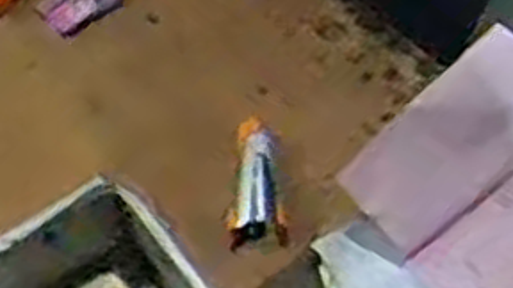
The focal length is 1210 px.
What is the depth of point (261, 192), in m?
0.839
